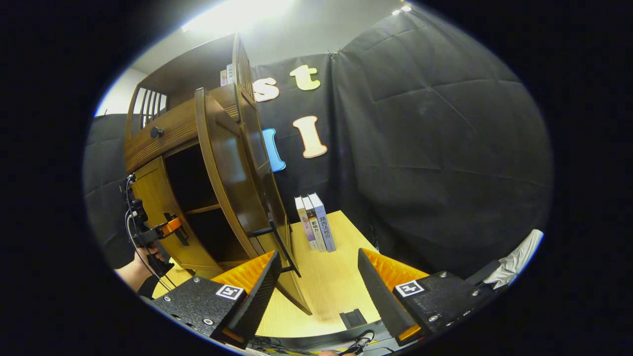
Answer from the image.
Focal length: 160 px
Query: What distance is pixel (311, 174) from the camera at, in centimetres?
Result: Pixel (311, 174) sits about 61.2 cm away.
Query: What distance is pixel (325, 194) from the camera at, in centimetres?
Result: Pixel (325, 194) sits about 63.9 cm away.
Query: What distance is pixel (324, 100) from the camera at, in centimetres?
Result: Pixel (324, 100) sits about 57.0 cm away.
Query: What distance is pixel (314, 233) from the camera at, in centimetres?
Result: Pixel (314, 233) sits about 30.0 cm away.
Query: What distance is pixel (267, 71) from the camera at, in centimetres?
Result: Pixel (267, 71) sits about 49.4 cm away.
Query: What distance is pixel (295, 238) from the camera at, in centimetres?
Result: Pixel (295, 238) sits about 39.6 cm away.
